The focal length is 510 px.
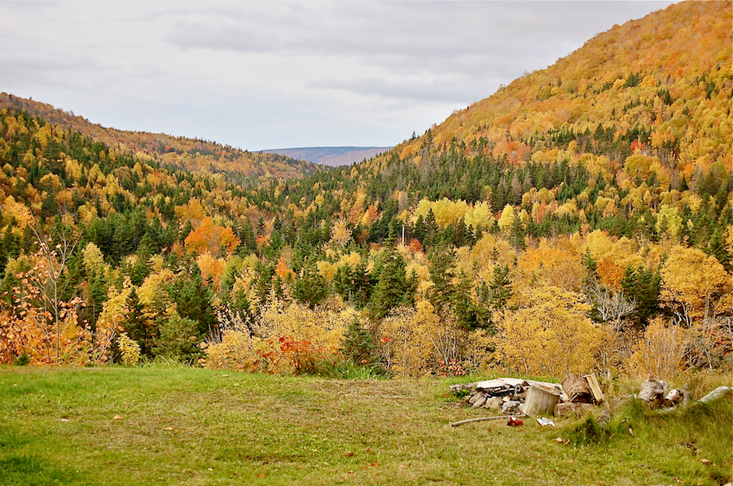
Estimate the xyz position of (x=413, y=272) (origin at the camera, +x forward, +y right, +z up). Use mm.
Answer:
(66688, 6159, -3856)

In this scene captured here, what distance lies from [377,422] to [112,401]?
261 inches

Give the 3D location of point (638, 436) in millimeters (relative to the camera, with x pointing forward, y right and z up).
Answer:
(10297, 5532, -3936)

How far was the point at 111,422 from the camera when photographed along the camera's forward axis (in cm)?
1100

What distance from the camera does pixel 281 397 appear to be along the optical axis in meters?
14.0

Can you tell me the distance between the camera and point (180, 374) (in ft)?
52.7

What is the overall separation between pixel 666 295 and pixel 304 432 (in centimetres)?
5470

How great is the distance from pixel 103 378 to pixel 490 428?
1110 cm

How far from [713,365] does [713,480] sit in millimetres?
46933

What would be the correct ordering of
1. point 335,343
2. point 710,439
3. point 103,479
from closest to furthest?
1. point 103,479
2. point 710,439
3. point 335,343

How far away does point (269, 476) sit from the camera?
28.6 feet

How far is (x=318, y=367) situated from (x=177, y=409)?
6450 millimetres

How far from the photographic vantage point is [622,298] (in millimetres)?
54812

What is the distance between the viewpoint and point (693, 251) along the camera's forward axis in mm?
56031

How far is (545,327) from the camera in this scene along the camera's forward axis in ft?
154

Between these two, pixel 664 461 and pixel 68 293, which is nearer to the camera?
pixel 664 461

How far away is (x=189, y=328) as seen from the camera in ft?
153

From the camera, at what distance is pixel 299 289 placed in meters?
66.0

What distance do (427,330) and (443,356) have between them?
3.69 meters

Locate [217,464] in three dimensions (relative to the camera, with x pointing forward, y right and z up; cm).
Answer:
(908, -266, -397)

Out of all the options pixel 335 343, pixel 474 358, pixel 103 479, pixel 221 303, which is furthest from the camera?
pixel 221 303

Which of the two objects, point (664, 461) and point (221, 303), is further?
point (221, 303)

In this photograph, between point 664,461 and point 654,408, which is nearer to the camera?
point 664,461
